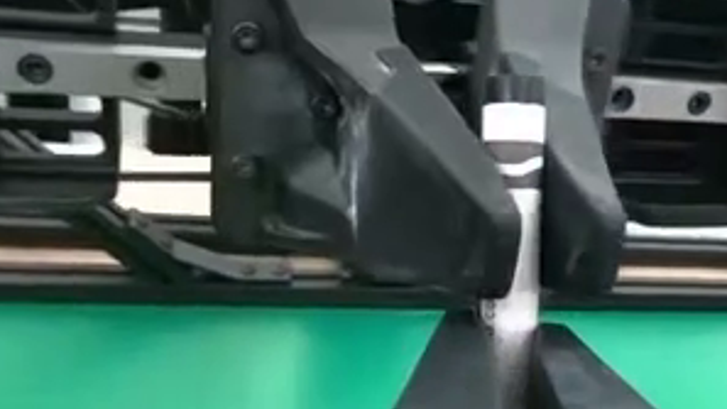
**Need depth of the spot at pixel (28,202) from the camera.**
Estimated at 19.2 cm.

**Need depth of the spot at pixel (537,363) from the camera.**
Estimated at 8.7 cm.

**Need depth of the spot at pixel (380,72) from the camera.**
Estimated at 15.2 cm.

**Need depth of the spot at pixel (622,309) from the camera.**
Estimated at 57.7 cm.

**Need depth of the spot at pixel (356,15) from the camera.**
Estimated at 16.4 cm.

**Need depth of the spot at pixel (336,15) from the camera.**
Estimated at 16.3 cm.

